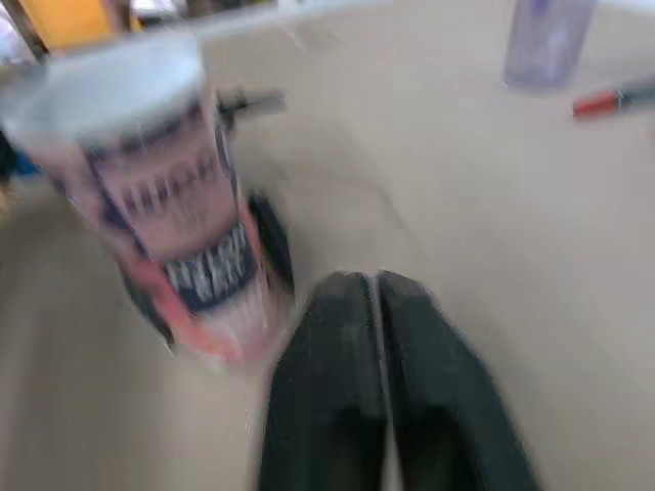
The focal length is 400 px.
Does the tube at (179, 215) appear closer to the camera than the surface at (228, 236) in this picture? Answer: yes
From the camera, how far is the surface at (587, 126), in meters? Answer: about 0.346 meters
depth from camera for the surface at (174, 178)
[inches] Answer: about 5.3 inches
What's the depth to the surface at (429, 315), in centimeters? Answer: about 7.1 centimeters
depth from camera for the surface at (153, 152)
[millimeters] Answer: about 124 millimeters
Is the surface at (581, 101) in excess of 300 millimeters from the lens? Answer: yes
